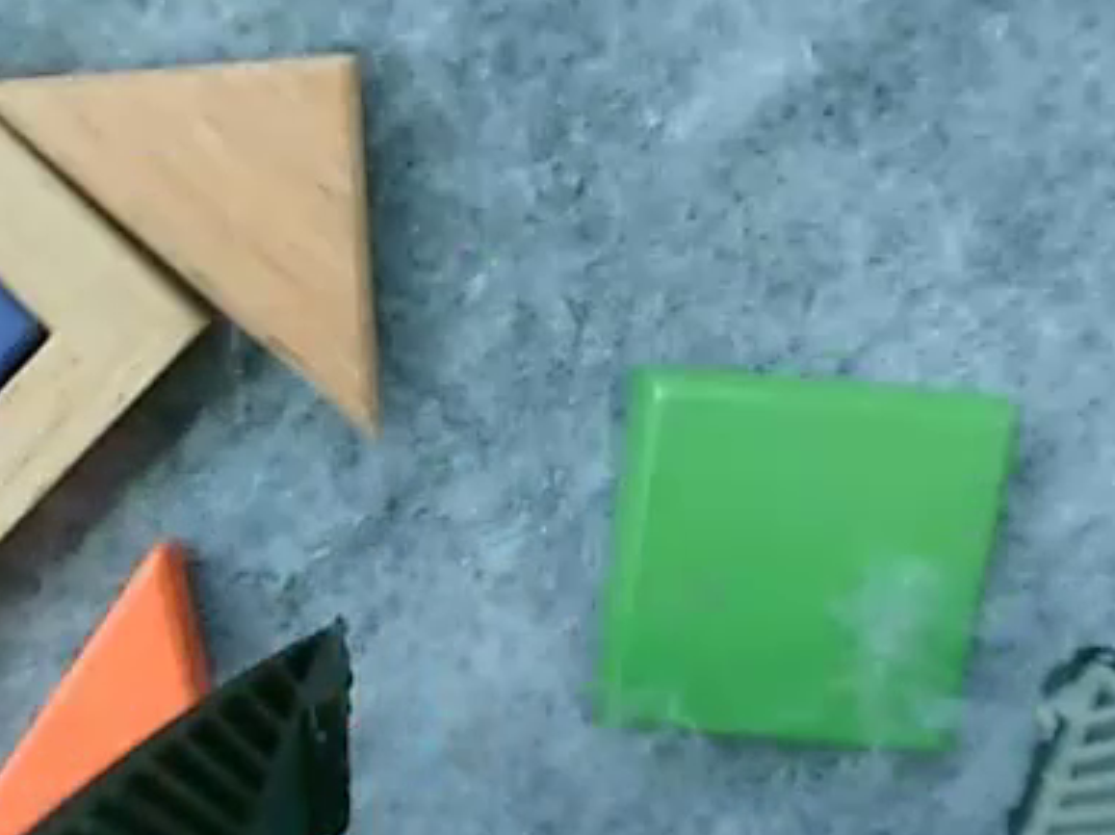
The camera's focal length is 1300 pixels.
What distance separates the green square from the camera? Use inches. No need to be exact. Answer in JSON. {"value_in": 5}
Before the grasp: does the green square fit within a 2 inches grip aperture? Answer in JSON. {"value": true}
